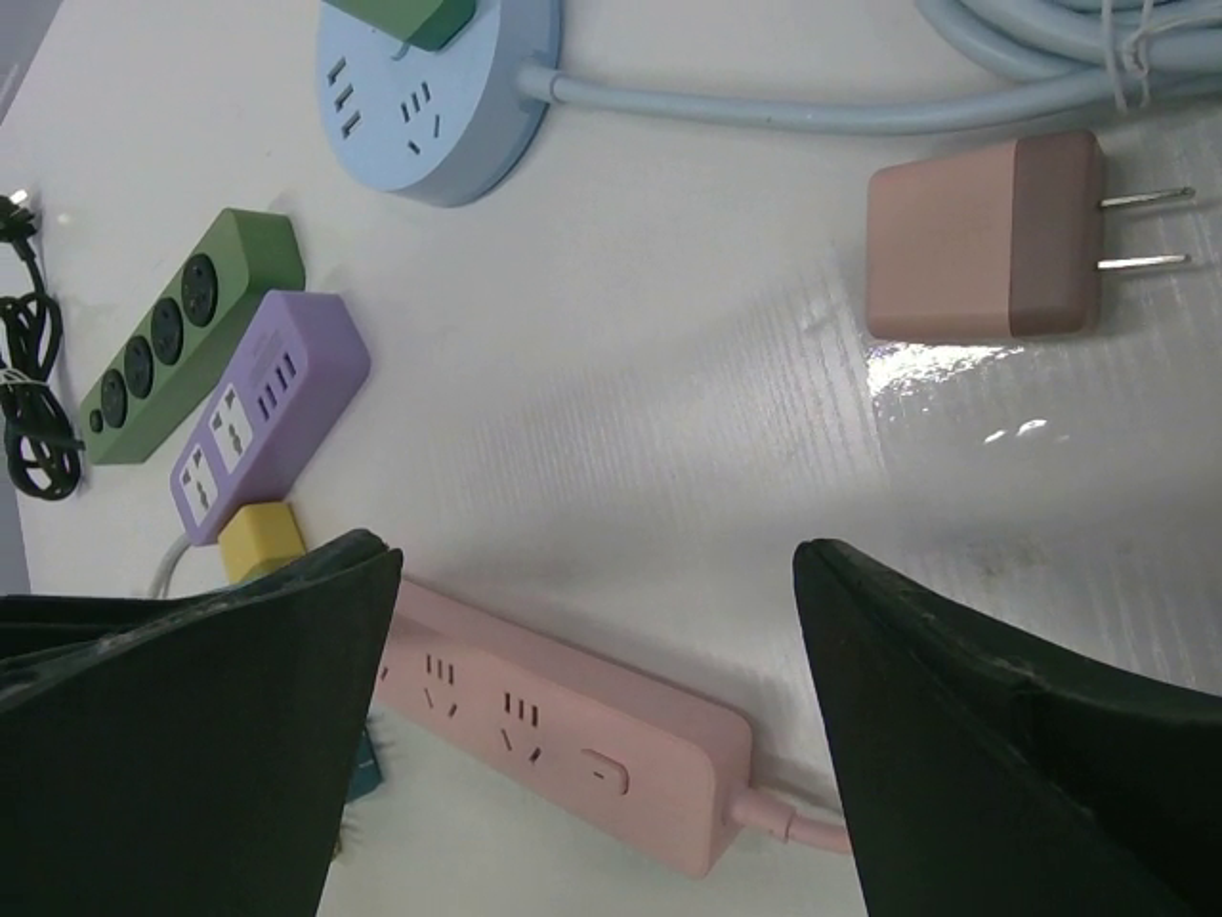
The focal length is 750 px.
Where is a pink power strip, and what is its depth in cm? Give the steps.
Location: (625, 749)
Edges: (534, 791), (591, 655)
Size in the image = sqrt((591 - 534)^2 + (791 - 655)^2) = 147 px
Physical size ≈ 4.8 cm
Depth = focal length * physical size / size in the image = 750 * 4.8 / 147 = 24.5 cm
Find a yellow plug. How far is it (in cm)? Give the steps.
Location: (260, 539)
Edges: (221, 553), (297, 525)
Size in the image = sqrt((297 - 221)^2 + (553 - 525)^2) = 81 px
Physical size ≈ 4.2 cm
Depth = focal length * physical size / size in the image = 750 * 4.2 / 81 = 38.9 cm
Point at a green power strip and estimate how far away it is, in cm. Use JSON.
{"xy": [172, 362], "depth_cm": 39.9}
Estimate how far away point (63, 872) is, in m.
0.06
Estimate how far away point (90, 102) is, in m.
0.53
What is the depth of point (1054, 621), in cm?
17.7
